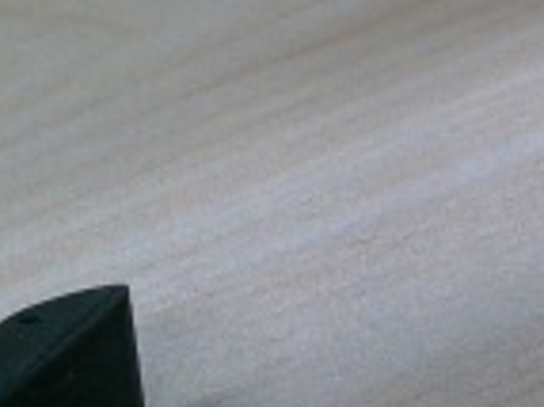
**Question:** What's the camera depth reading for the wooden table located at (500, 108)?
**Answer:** 15.8 cm.

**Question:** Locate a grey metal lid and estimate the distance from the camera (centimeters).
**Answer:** No grey metal lid in view.

